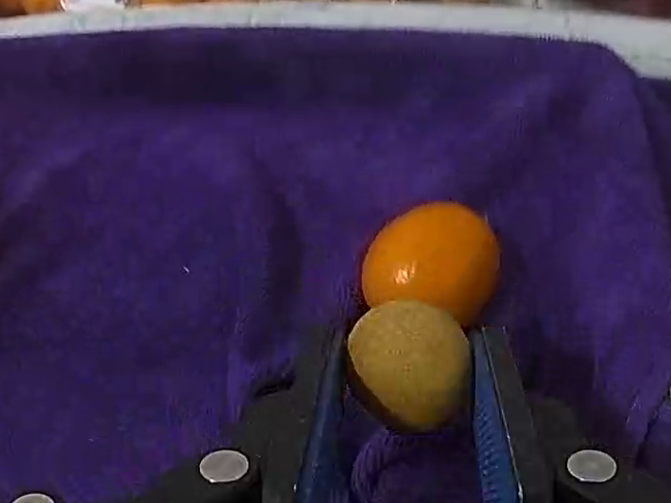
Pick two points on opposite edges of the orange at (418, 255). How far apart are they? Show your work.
Real size ≈ 3.1 cm
Edge pixels: (370, 246), (498, 272)
Size in the image = √((498 - 370)² + (272 - 246)²) = 131 px
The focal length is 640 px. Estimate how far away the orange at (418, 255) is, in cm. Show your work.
Depth = focal length · real size / size in the image = 640 · 3.1 / 131 = 15.1 cm
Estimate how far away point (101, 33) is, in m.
0.232
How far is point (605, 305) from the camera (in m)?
0.136
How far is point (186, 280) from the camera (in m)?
0.177
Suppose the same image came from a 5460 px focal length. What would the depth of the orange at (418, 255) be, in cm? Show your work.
Depth = focal length · real size / size in the image = 5460 · 3.1 / 131 = 129.2 cm
